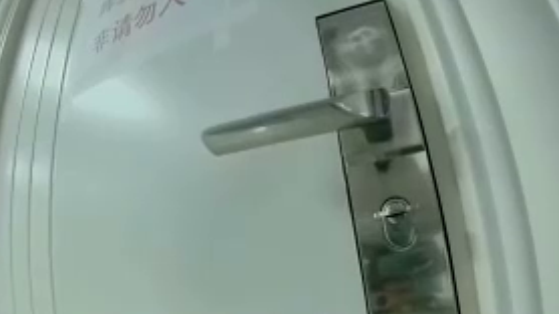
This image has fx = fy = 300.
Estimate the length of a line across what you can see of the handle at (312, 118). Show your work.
Actual size ≈ 12.6 cm
Edges: (203, 141), (389, 103)
Size in the image = √((389 − 203)² + (141 − 103)²) = 190 px
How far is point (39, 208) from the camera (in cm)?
36.4
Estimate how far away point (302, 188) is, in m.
0.249
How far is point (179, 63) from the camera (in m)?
0.317
